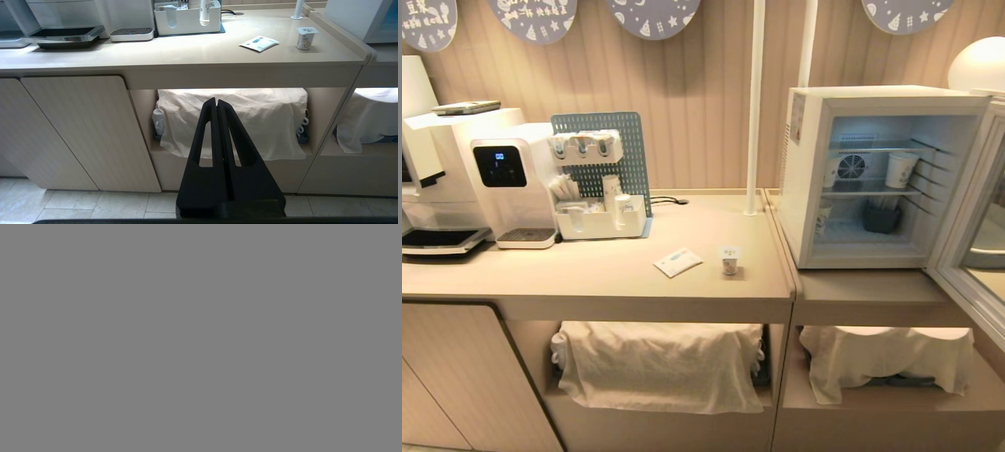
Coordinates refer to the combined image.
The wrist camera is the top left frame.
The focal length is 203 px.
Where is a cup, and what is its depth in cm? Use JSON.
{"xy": [305, 38], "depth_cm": 69.0}
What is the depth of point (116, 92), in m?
0.76
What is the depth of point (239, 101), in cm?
99.2
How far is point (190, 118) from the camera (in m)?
0.99
